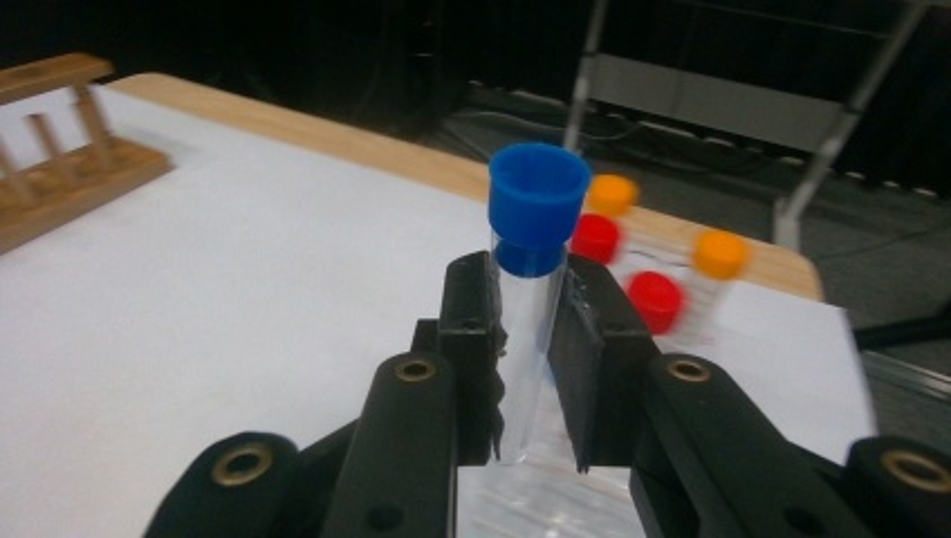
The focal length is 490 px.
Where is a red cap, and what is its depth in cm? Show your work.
Position in the image: (656, 294)
Edges: (641, 275), (674, 322)
Span in the image = sqrt((674 - 641)^2 + (322 - 275)^2) = 57 px
True span ≈ 1.9 cm
Depth = focal length * true span / span in the image = 490 * 1.9 / 57 = 16.3 cm
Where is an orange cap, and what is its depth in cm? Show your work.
Position in the image: (721, 252)
Edges: (697, 249), (744, 261)
Span in the image = sqrt((744 - 697)^2 + (261 - 249)^2) = 49 px
True span ≈ 1.8 cm
Depth = focal length * true span / span in the image = 490 * 1.8 / 49 = 18.0 cm
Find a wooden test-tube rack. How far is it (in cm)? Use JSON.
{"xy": [50, 191], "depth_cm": 35.9}
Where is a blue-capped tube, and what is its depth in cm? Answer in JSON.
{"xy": [539, 173], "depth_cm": 6.7}
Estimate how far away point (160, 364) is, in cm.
27.2
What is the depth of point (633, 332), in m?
0.074
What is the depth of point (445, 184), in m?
0.477
